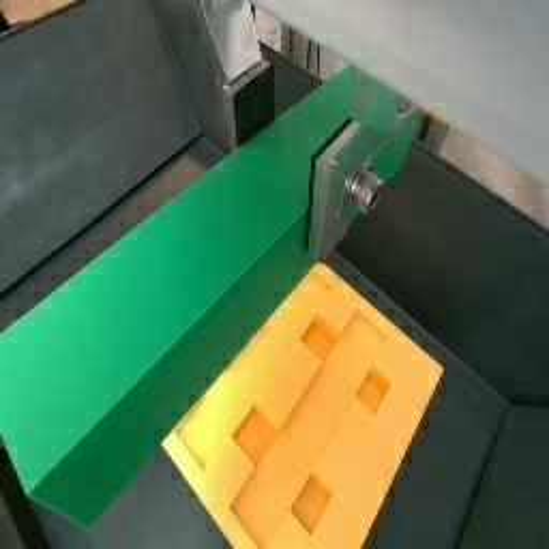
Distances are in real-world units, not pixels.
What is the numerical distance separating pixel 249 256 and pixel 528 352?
1.188ft

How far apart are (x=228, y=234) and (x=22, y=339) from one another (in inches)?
2.75

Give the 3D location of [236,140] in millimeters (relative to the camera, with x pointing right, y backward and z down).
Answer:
(-14, -151, -45)

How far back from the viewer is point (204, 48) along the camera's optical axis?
49.1 centimetres

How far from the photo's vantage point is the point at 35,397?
0.304 ft

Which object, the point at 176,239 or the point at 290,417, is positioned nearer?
the point at 176,239

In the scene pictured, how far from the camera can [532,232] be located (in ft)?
0.986

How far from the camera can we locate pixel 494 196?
314 mm

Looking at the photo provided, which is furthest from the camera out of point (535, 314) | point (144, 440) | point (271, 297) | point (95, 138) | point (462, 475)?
point (95, 138)

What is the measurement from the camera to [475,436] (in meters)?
0.367

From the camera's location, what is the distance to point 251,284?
4.90 inches

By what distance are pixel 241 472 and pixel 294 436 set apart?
0.057 m

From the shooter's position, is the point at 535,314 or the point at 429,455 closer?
the point at 535,314

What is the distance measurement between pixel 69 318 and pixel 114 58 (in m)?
0.506

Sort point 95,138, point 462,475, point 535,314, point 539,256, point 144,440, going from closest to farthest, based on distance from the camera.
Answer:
point 144,440 < point 539,256 < point 535,314 < point 462,475 < point 95,138

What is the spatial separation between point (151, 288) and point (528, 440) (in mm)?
398

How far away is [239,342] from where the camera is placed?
0.454ft

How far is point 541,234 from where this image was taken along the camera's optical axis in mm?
299

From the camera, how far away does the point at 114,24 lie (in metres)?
0.503

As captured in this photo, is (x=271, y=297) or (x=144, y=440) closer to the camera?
(x=144, y=440)

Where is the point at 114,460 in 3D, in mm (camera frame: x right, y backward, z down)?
(-49, -105, 44)

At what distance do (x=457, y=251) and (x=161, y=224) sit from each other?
333 millimetres

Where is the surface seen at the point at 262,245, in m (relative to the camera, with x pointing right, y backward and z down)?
(-0.002, -0.123, -0.008)
